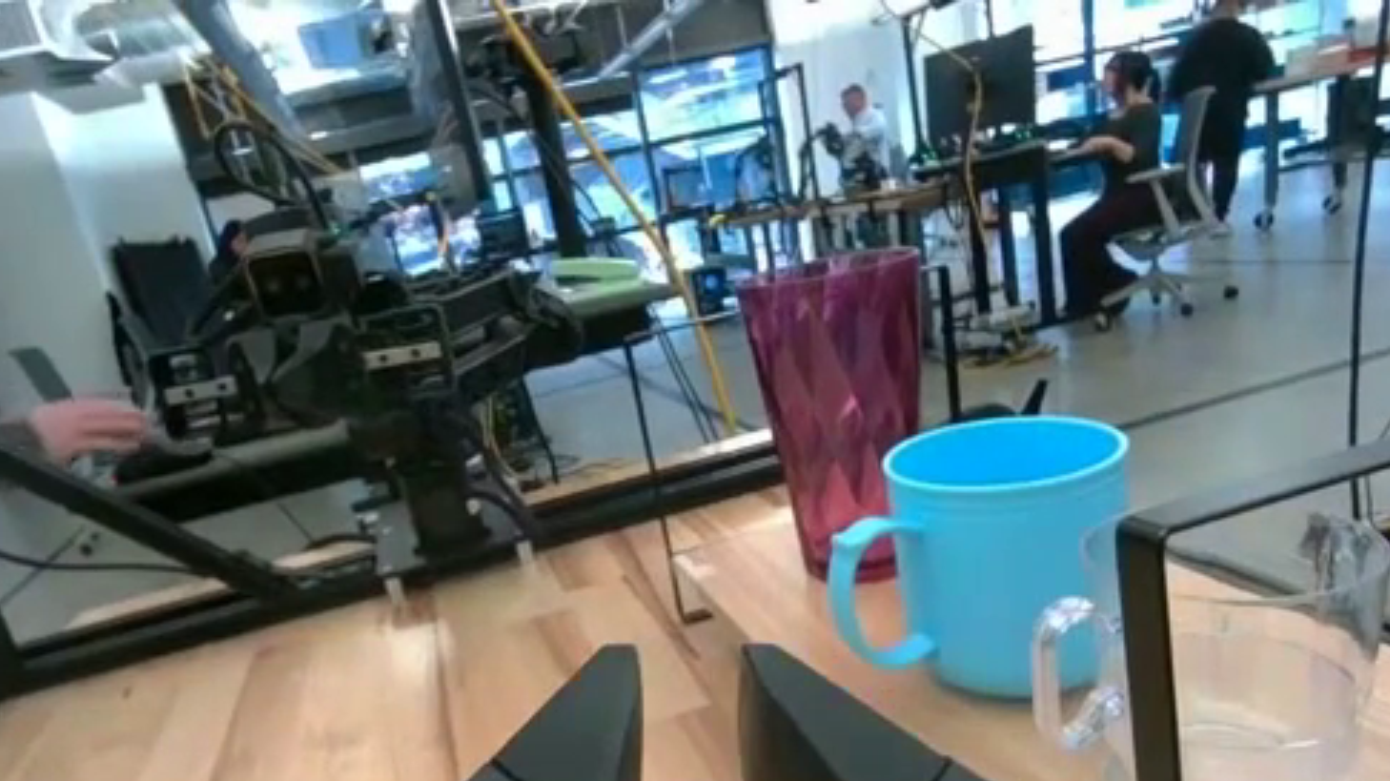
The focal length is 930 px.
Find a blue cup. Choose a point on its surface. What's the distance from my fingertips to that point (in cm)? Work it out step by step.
Where the fingertips would meet: pixel (704, 678), depth ≈ 10.9 cm
Blue cup: pixel (979, 559), depth ≈ 33.3 cm
Forward = object depth - fingertip depth = 33.3 - 10.9 = 22.4 cm
Right of the fingertips ≈ 12.1 cm
Down from the fingertips ≈ -0.4 cm
Total distance = √(forward² + right² + down²) = √(22.4² + 12.1² + (-0.4)²) = 25.5 cm
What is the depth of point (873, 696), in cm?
39.2
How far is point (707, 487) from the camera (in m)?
0.818
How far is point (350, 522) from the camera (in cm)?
92.0
